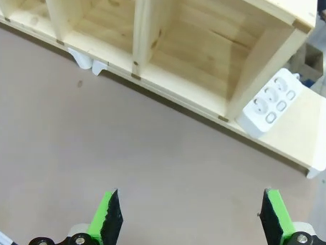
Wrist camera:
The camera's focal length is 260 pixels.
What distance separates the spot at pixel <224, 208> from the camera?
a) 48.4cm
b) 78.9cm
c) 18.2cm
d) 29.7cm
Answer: a
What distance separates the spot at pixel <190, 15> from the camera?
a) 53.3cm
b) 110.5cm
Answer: a
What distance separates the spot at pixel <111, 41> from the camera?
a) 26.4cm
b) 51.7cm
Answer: b
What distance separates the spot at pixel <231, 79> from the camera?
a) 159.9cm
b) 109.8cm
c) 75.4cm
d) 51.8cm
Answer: d
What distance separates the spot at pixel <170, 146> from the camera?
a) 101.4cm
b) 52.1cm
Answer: b
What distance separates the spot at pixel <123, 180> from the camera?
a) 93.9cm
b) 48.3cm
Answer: b
